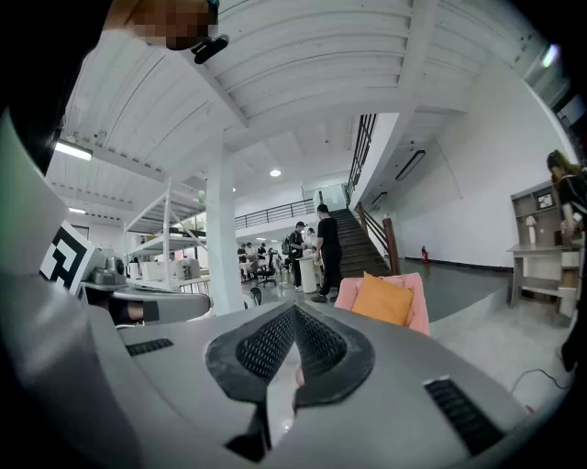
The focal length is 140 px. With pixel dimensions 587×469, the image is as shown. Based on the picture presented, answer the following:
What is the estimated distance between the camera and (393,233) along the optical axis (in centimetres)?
255.9

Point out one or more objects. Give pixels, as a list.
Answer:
- armchair [418,301]

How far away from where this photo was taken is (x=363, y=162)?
331.7 centimetres

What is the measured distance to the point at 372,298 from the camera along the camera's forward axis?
2.637 ft

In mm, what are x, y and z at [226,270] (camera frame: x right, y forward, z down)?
(-696, 1276, 377)

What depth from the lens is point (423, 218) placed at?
2761 millimetres

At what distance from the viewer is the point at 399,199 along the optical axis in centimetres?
372.0

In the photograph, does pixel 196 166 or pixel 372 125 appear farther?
pixel 372 125

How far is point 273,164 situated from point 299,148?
1.432 m

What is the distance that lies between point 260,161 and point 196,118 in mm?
5067

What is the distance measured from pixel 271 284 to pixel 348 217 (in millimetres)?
3921

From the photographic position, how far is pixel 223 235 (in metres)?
1.330

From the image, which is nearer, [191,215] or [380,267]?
[191,215]

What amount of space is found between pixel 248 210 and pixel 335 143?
560.0 cm

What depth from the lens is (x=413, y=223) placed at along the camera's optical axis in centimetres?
325.5

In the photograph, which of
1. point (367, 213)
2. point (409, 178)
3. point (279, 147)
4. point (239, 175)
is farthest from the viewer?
point (239, 175)

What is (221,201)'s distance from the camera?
1.365 meters

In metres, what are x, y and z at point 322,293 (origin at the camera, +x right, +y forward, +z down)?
(0.471, 2.300, 1.068)
